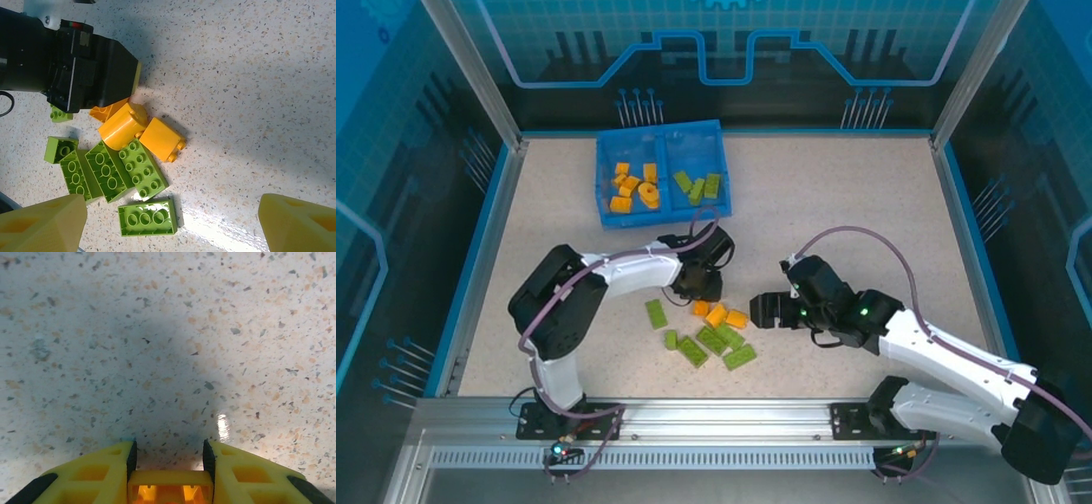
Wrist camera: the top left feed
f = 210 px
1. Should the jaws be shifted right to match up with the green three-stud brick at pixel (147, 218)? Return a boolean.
false
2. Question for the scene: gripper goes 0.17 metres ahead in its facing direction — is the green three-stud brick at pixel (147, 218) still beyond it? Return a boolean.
false
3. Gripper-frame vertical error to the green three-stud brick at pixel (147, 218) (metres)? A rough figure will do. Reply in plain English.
Seen from the wrist camera, the green three-stud brick at pixel (147, 218) sits off the gripper axis vertically, at 0.11 metres down.
